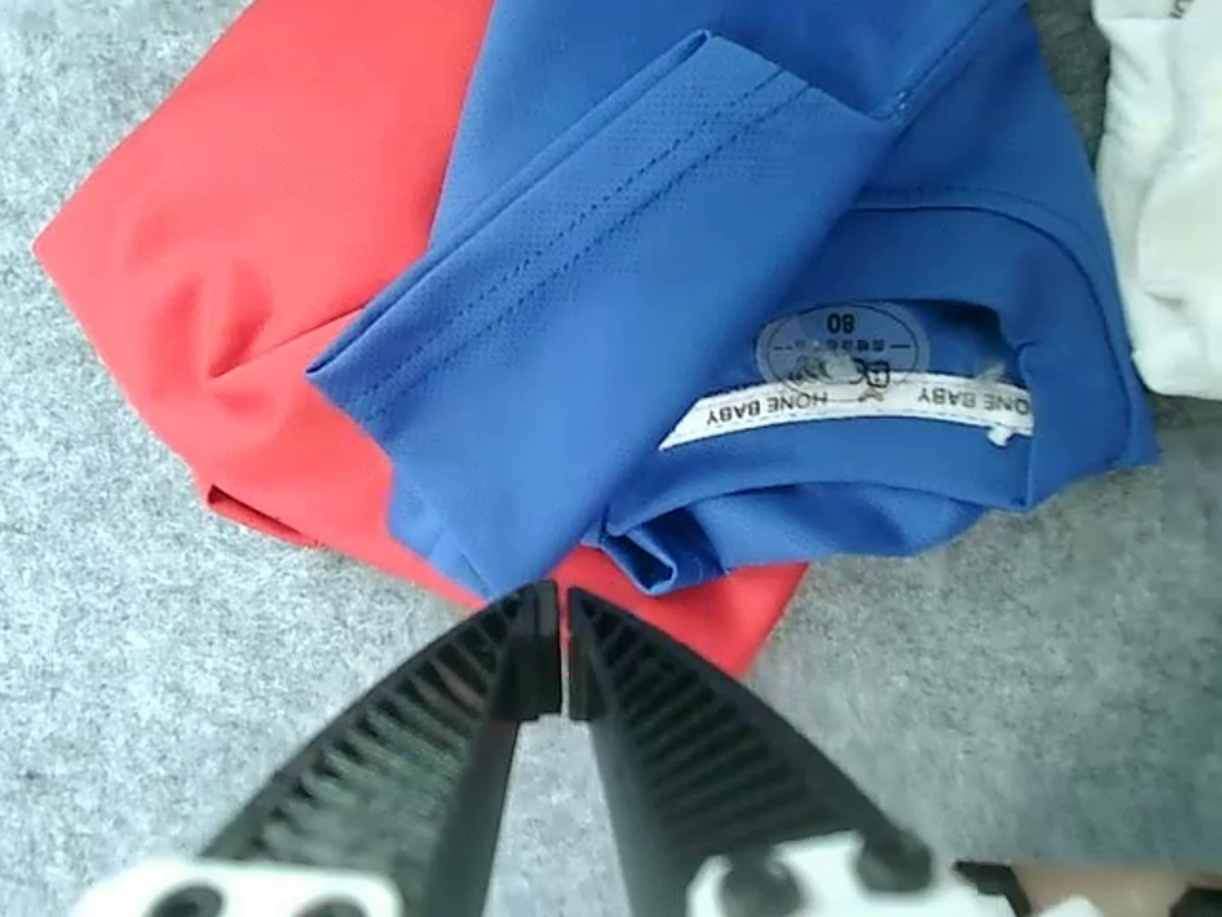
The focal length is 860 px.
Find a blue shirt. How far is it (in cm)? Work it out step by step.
Location: (764, 190)
Edge pixels: (379, 297), (1117, 297)
Apparent size = 1117 − 379 = 738 px
Actual size ≈ 15.2 cm
Depth = focal length × actual size / apparent size = 860 × 15.2 / 738 = 17.7 cm
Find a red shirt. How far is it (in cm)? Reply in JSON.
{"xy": [230, 289], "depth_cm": 20.1}
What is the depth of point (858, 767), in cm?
22.0
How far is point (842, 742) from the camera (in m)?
0.22
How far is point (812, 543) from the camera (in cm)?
19.3
